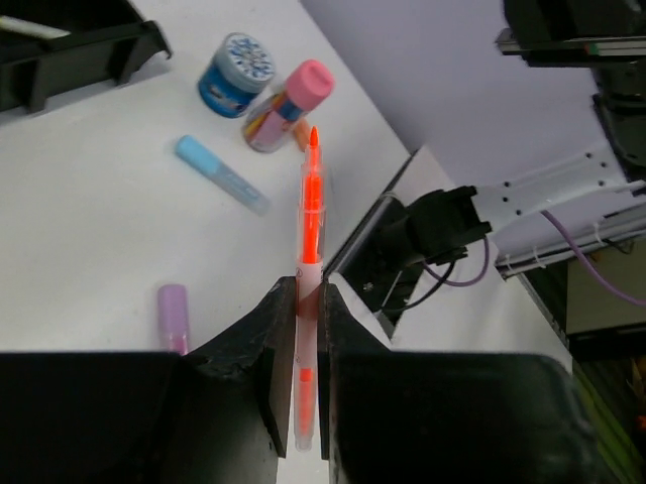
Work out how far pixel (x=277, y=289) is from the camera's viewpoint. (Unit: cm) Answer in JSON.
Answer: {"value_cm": 13.2}
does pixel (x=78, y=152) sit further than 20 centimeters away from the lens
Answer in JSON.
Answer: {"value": true}
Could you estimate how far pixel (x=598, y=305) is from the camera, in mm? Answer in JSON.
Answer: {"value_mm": 3222}
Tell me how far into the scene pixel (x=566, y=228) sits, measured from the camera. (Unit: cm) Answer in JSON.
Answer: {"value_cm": 72.9}
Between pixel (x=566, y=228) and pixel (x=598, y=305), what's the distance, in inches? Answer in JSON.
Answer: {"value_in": 122.9}
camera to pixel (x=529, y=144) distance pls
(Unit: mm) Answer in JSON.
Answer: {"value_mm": 673}
